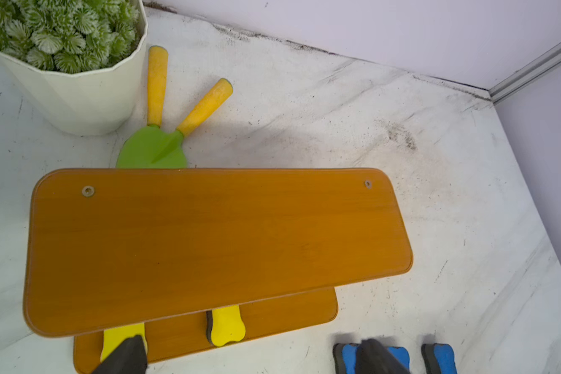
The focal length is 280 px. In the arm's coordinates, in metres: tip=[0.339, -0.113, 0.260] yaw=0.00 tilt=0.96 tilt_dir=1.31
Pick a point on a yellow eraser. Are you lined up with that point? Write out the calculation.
Yellow eraser: at (225, 326)
Where the gripper would land if lowered straight down: (176, 344)
Error right in the image ≈ 0.046 m
Error up in the image ≈ 0.016 m
Image right, in the arm's axes = (cos(yaw), sin(yaw)) = (cos(0.00), sin(0.00)) = (1.000, 0.000)
Image up, in the arm's axes = (-sin(yaw), cos(yaw)) = (0.000, 1.000)
Move = error right × image right + error up × image up = 0.046 × (1.000, 0.000) + 0.016 × (0.000, 1.000) = (0.046, 0.016) m
New position = tip + move = (0.339, -0.113) + (0.046, 0.016) = (0.385, -0.097) m
Length of the move = √(0.046² + 0.016²) = 0.049 m
Lined up (within 0.02 m)? 0.049 ≥ 0.02, so no
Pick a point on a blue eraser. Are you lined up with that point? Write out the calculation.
Blue eraser: at (343, 351)
Where the gripper would land if lowered straight down: (176, 344)
Error right in the image ≈ 0.196 m
Error up in the image ≈ -0.009 m
Image right, in the arm's axes = (cos(yaw), sin(yaw)) = (cos(0.00), sin(0.00)) = (1.000, 0.000)
Image up, in the arm's axes = (-sin(yaw), cos(yaw)) = (0.000, 1.000)
Move = error right × image right + error up × image up = 0.196 × (1.000, 0.000) + (-0.009) × (0.000, 1.000) = (0.196, -0.009) m
New position = tip + move = (0.339, -0.113) + (0.196, -0.009) = (0.535, -0.122) m
Length of the move = √(0.196² + (-0.009)²) = 0.196 m
Lined up (within 0.02 m)? 0.196 ≥ 0.02, so no
